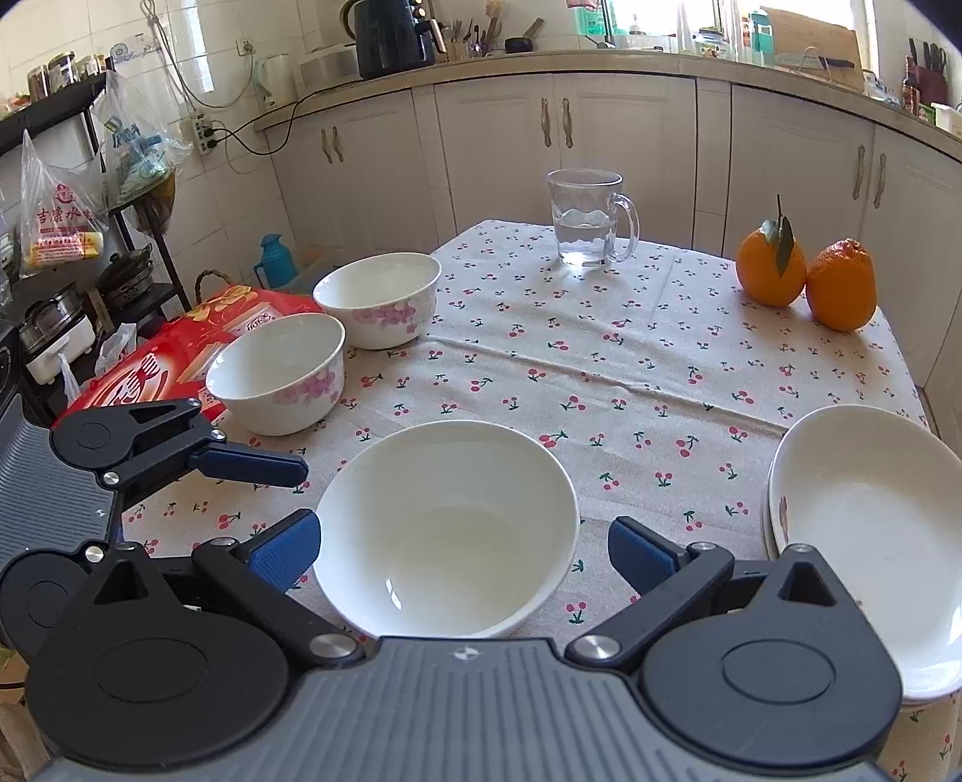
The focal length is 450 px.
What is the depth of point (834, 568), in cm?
16.1
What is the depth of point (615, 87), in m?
0.845
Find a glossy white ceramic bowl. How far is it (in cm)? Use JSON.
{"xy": [252, 376], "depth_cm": 32.6}
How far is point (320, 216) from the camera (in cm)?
163.7
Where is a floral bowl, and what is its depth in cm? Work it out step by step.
Position in the image: (392, 308)
Endpoints: (328, 313), (435, 290)
Apparent size = sqrt((435 - 328)^2 + (313 - 290)^2) = 109 px
Actual size: about 8.5 cm
Depth = focal length * actual size / apparent size = 450 * 8.5 / 109 = 35.1 cm
